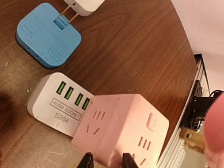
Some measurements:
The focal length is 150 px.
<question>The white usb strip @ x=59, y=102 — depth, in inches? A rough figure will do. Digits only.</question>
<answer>5</answer>
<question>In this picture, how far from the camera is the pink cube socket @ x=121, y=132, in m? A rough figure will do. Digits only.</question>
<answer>0.10</answer>
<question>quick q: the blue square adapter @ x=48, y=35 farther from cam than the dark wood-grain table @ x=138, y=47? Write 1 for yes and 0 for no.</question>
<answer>0</answer>
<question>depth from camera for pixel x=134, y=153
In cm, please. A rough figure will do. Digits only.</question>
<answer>10</answer>
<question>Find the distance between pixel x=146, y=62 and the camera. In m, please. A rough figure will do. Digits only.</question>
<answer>0.27</answer>
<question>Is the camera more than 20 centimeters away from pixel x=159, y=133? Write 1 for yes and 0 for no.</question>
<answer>0</answer>
